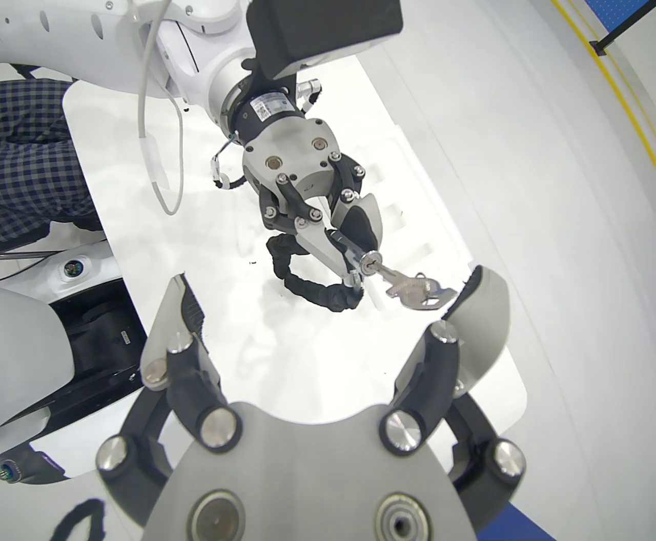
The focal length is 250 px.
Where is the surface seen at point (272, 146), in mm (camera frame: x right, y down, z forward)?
(-37, -88, 186)

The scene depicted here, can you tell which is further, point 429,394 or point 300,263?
point 300,263

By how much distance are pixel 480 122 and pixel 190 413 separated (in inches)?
70.63

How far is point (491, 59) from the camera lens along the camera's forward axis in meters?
1.424

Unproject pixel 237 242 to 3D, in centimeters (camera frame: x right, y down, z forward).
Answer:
(-15.1, -3.6, 44.2)

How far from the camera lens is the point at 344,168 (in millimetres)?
186

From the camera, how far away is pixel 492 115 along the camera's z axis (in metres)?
1.355

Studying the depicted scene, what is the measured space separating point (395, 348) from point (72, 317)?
0.865 metres

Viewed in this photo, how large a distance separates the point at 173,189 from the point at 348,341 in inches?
16.66

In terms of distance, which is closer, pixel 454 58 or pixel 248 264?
pixel 248 264

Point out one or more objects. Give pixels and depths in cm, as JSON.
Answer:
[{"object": "white sticker", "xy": [270, 106], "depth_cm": 19.0}]

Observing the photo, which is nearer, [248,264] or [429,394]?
[429,394]

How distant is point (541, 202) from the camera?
131.1cm

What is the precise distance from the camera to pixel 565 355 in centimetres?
118.9

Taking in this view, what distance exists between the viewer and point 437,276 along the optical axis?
0.456 metres

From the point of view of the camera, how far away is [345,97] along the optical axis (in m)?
0.504

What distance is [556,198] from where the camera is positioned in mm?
1331

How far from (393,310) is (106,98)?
2.270 ft
